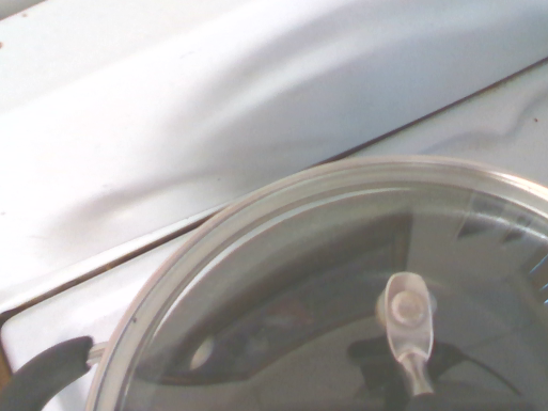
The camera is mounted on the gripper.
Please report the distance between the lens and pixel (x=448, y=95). Roughly 309 mm.
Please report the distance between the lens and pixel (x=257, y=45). Roughly 217 mm.
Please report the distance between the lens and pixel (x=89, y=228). Roughly 269 mm.
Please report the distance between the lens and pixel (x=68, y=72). Roughly 204 mm.
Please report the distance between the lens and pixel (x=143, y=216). Roughly 280 mm.
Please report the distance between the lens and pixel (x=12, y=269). Roughly 270 mm.
